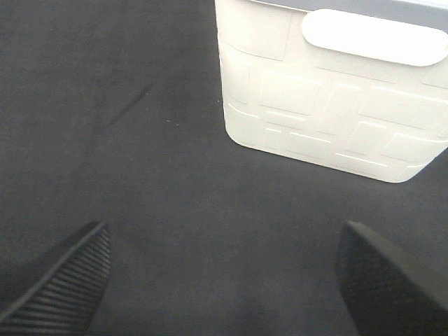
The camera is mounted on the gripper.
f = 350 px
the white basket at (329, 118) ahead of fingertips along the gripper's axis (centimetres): 19.5
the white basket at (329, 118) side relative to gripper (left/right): right
